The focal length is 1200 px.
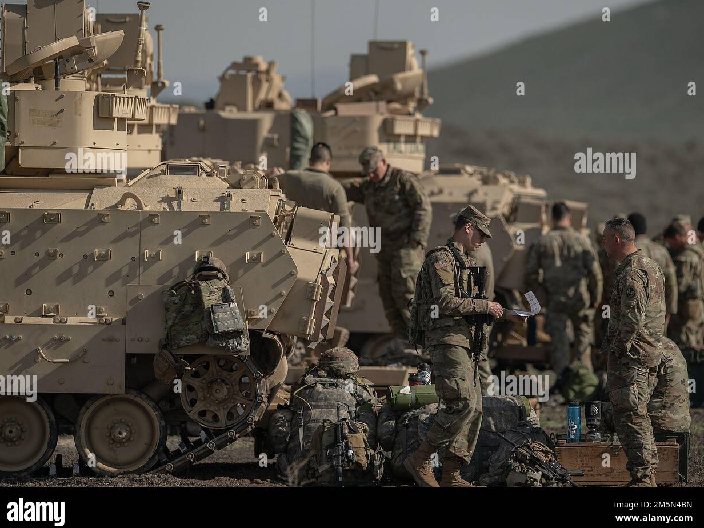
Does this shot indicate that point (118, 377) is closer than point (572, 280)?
Yes

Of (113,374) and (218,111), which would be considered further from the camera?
(218,111)

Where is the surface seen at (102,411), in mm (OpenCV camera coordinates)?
(-2223, 1316, 10730)

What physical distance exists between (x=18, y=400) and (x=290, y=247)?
2.79 metres

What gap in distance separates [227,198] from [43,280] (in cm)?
178

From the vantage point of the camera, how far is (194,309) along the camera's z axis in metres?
10.4

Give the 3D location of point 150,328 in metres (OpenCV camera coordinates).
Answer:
(-1.77, 0.57, 10.56)

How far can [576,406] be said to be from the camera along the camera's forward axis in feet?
33.8

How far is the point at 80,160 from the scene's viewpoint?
36.8ft

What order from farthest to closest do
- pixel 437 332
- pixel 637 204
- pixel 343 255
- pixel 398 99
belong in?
pixel 637 204
pixel 398 99
pixel 343 255
pixel 437 332

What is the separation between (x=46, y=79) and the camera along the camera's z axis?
1185 cm

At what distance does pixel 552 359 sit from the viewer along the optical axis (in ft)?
53.3

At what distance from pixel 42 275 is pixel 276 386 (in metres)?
2.37

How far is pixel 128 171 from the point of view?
16651 mm

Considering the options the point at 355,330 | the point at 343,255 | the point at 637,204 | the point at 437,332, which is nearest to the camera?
the point at 437,332

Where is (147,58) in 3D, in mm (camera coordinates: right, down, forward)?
(-2735, -2750, 16121)

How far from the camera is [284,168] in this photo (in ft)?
56.6

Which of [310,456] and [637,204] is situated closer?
[310,456]

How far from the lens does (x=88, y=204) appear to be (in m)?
10.8

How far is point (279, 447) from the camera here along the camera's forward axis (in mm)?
10787

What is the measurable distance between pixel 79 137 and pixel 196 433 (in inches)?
121

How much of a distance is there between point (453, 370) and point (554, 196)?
44319mm
